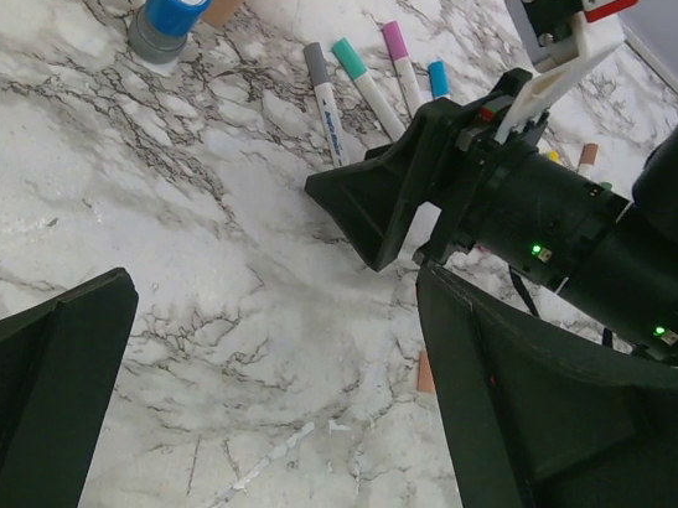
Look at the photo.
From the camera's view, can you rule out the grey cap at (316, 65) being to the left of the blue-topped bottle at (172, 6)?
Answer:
yes
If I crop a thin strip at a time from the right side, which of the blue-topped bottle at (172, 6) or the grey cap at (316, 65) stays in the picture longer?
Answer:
the blue-topped bottle
